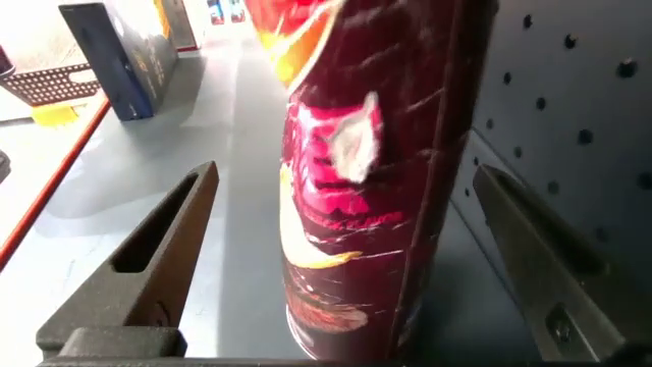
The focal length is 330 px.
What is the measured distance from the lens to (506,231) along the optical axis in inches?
3.91

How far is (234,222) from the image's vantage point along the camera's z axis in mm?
257

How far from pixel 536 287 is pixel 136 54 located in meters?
0.363

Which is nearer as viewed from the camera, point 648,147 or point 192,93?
point 648,147

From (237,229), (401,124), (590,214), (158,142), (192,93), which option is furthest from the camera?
(192,93)

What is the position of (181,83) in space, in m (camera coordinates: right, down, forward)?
(-0.191, -0.135, 0.448)

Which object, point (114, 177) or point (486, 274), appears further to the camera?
point (114, 177)

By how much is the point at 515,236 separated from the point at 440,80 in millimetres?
56

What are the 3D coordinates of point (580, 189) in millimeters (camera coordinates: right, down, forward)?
(96, 2, 124)

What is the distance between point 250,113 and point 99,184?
16.9 centimetres

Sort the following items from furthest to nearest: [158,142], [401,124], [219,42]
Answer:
1. [219,42]
2. [158,142]
3. [401,124]

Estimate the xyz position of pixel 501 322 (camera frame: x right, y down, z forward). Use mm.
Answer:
(95, 75, 177)

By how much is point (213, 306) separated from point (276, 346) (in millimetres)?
48

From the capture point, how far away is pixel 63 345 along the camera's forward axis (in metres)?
0.062

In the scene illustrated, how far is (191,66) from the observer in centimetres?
48.1

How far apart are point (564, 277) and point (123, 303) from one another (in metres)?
0.097

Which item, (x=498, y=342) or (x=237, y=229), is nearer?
(x=498, y=342)

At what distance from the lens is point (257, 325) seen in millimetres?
192

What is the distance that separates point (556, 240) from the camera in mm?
85

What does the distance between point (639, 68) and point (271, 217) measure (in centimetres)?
21.9

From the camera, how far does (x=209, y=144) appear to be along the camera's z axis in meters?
0.342

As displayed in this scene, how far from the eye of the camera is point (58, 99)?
68.7 centimetres

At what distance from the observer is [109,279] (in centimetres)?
7.5
